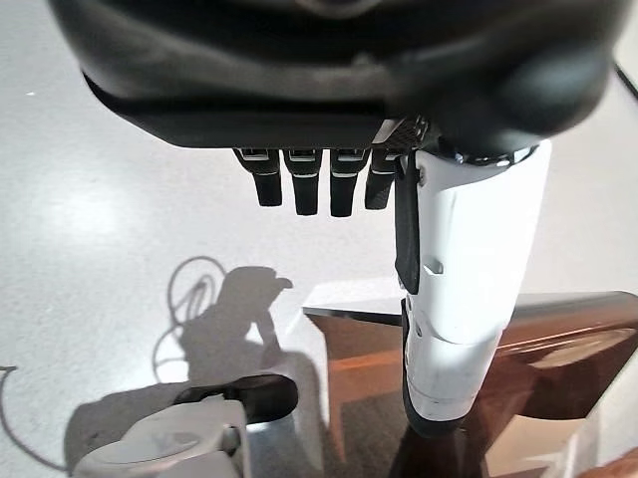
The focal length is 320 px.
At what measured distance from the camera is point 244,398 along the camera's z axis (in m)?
0.479

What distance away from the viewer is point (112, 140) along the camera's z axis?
560 millimetres

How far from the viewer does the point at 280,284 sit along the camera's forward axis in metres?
0.572

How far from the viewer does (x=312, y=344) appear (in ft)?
1.823

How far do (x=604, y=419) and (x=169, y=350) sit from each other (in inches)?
34.71

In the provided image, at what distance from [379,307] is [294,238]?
0.208 m

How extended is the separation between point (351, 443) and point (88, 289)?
47.4cm

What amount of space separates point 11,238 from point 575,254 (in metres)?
1.137

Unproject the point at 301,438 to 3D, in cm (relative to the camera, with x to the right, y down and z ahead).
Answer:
(-4.2, 32.2, 50.6)

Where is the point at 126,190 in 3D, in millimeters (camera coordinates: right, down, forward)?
(-339, -72, 541)

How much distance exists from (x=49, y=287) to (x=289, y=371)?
1.237ft

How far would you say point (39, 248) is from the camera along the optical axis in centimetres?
47.5

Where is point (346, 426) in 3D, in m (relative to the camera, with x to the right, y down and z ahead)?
(0.030, 0.317, 0.530)

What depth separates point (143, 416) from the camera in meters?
0.450

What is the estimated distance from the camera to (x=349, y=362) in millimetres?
562

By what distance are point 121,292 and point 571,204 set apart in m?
1.046

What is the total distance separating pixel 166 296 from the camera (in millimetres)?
509

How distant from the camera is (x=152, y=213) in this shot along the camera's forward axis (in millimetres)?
543
